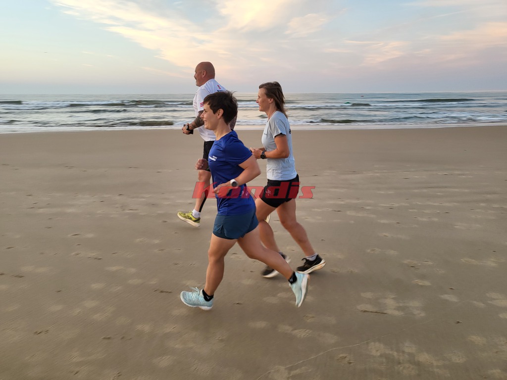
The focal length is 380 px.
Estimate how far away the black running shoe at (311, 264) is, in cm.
325.7
